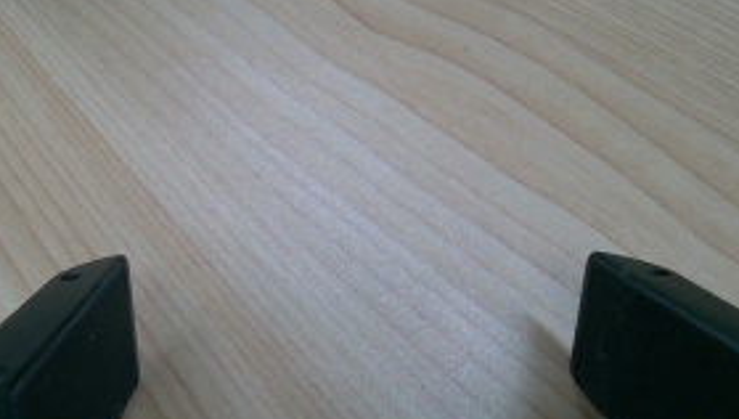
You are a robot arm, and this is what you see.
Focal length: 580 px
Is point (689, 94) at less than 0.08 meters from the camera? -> No.
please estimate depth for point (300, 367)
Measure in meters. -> 0.101
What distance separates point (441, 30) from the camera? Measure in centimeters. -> 15.1
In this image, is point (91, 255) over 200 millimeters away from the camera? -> No.
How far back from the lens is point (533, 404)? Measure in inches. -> 4.0
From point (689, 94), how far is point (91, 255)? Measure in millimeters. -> 140
